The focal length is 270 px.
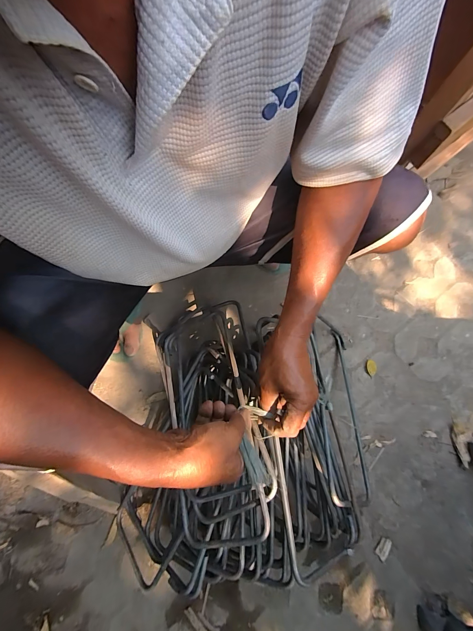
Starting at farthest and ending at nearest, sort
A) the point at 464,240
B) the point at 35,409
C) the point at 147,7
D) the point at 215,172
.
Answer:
the point at 464,240 > the point at 215,172 > the point at 35,409 > the point at 147,7

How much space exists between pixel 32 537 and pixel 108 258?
59.5cm

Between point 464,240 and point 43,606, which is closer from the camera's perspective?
point 43,606

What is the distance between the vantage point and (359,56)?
17.7 cm

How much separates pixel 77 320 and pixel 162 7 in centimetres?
29.5

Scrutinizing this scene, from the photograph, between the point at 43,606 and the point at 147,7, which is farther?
the point at 43,606

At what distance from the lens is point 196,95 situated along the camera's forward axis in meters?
0.17

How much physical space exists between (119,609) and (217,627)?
7.25 inches

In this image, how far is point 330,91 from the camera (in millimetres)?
200

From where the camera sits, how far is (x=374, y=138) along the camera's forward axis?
10.57 inches

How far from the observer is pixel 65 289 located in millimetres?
311

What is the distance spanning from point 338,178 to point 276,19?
0.18m

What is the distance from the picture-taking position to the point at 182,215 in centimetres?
27.9

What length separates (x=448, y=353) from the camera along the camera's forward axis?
0.67 meters

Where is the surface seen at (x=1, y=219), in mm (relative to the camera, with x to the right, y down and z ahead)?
(-153, -63, 177)

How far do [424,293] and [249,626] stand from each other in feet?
2.66

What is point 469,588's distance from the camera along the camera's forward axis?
0.56m

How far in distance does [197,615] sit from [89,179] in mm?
718

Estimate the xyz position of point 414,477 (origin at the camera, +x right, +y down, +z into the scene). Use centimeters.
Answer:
(39.4, 35.9, 60.5)

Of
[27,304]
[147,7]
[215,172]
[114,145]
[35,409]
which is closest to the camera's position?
[147,7]

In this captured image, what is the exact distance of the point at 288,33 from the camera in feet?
0.53

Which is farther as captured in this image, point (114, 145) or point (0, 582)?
point (0, 582)

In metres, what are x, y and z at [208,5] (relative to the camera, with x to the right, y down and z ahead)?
(-0.013, -0.144, 0.127)
